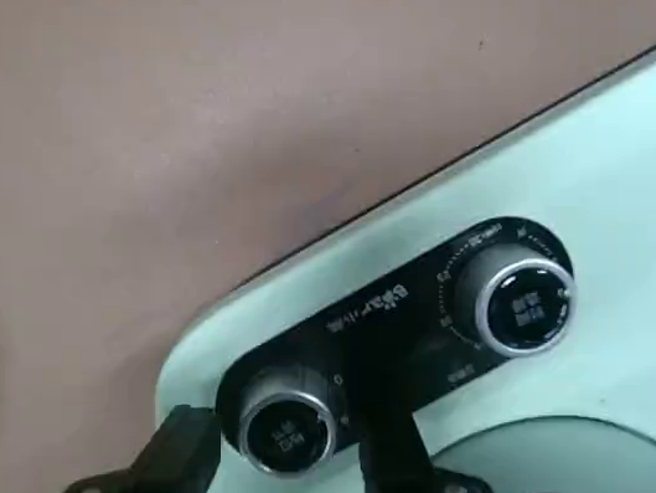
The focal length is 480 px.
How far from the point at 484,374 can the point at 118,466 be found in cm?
18.0

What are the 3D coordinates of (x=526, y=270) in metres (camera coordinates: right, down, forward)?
(0.059, 0.007, 0.142)

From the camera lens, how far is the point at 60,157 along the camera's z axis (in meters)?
0.201

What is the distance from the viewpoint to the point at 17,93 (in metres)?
0.196

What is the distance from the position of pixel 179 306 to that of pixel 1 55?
0.123 m

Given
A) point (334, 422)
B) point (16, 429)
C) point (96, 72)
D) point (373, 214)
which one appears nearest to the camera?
point (334, 422)

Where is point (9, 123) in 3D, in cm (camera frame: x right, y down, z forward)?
(-13.1, -5.1, 19.8)

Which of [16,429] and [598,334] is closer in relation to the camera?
[598,334]

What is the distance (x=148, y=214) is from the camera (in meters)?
0.207

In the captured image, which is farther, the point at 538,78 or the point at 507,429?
the point at 538,78

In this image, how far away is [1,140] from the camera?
19.9 cm

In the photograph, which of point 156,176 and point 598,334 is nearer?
point 598,334

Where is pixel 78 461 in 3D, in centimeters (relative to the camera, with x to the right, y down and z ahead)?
(-12.1, 10.4, 22.6)

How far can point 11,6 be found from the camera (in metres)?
0.190

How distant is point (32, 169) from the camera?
20.1cm

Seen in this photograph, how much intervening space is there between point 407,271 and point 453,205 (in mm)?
26

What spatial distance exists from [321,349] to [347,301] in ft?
0.064

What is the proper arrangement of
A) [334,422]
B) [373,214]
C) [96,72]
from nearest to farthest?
[334,422] < [373,214] < [96,72]

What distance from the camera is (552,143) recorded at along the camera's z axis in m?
0.156

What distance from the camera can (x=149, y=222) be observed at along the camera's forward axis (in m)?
0.208

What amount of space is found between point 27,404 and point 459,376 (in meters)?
0.197

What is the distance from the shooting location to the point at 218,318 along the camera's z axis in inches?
6.36

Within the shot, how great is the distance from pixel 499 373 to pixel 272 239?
0.107m
